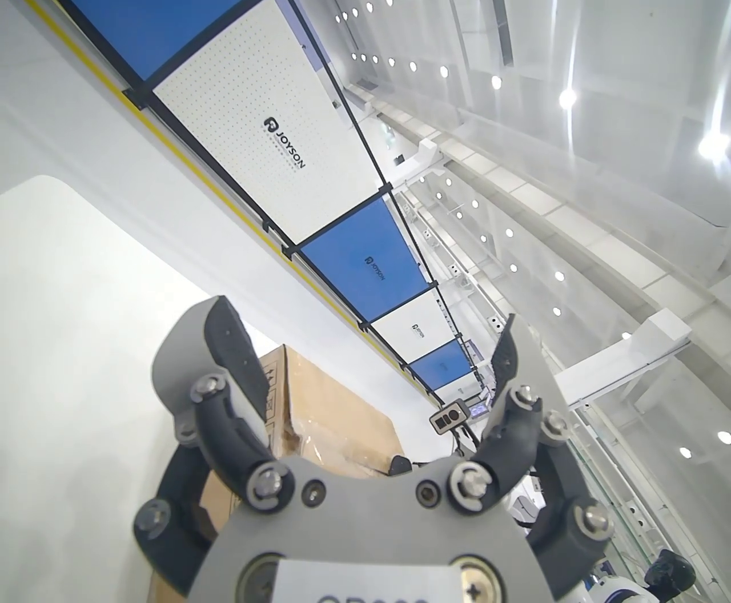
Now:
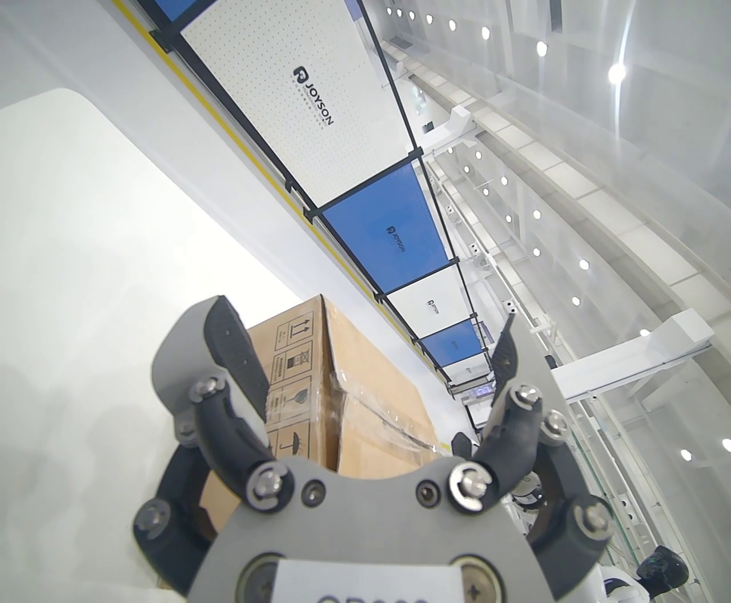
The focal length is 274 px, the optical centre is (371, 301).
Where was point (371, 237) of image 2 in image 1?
[350, 268]
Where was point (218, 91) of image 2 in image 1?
[193, 143]
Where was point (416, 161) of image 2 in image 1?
[386, 195]
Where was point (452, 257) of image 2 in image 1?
[431, 281]
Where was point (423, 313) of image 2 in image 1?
[409, 338]
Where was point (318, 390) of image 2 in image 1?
[280, 436]
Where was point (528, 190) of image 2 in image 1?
[498, 211]
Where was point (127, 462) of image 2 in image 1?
[107, 515]
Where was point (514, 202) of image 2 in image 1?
[486, 223]
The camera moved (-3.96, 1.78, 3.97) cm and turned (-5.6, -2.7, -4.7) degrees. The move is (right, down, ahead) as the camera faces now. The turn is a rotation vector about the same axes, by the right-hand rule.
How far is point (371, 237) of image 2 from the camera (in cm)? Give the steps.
In image 1: (350, 268)
Lens distortion: small
Without the rotation = (350, 268) rotated by (5.6, 2.7, 4.7) degrees = (367, 239)
Disparity in x = 367 - 371 = -4 px, too small to triangulate
Estimated depth ≈ 281.6 cm
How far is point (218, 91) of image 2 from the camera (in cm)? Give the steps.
In image 1: (193, 143)
Lens distortion: too large to triangulate
Estimated depth ≈ 170.6 cm
